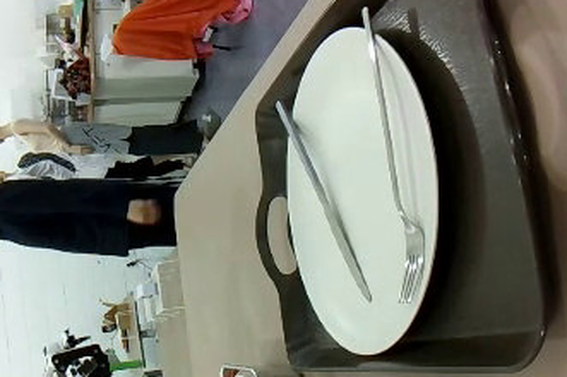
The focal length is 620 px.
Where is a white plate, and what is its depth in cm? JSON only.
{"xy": [336, 112], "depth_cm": 51.1}
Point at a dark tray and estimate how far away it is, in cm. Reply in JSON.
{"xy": [480, 319], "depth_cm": 37.6}
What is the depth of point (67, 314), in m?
4.48
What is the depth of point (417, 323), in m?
0.45
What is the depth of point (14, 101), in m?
4.35
